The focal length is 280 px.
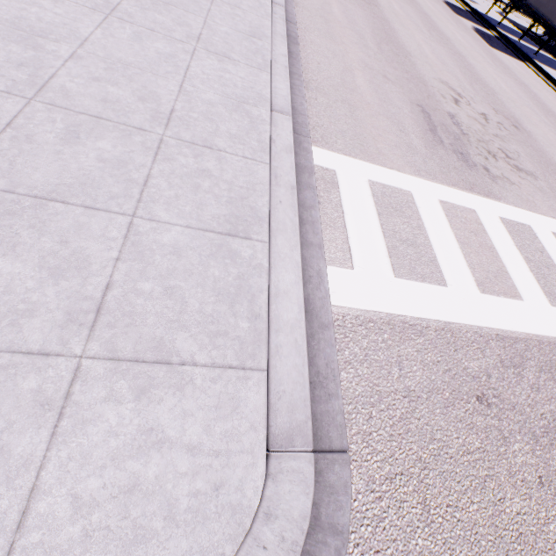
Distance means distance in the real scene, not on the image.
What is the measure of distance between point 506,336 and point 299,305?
296 centimetres

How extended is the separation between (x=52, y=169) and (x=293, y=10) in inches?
337

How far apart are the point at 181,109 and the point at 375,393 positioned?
393cm

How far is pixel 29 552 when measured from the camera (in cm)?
135

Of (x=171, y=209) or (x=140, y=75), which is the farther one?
(x=140, y=75)

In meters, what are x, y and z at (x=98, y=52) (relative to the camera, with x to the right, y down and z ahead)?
(-2.30, -2.89, 3.62)

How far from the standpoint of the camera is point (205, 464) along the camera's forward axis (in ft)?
5.67

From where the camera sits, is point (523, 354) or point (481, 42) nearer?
point (523, 354)

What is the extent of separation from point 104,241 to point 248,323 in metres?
1.34

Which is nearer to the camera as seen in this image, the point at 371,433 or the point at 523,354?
the point at 371,433

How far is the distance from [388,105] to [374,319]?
18.8 feet

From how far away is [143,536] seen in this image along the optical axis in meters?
1.49

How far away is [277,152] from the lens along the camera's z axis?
363cm

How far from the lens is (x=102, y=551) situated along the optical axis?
1.42 meters

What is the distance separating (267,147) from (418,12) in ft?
56.6

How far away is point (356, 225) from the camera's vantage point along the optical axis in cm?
381

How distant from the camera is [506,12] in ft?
65.2

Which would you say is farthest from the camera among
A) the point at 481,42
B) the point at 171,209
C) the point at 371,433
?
the point at 481,42

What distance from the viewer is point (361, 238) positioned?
146 inches

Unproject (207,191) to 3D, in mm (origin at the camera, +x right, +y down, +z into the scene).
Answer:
(-731, -895, 2927)

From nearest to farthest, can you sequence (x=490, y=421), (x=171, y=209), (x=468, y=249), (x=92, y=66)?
(x=171, y=209), (x=490, y=421), (x=92, y=66), (x=468, y=249)

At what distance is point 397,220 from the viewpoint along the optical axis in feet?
13.7

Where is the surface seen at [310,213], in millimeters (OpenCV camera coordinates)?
(408, -808, 3541)
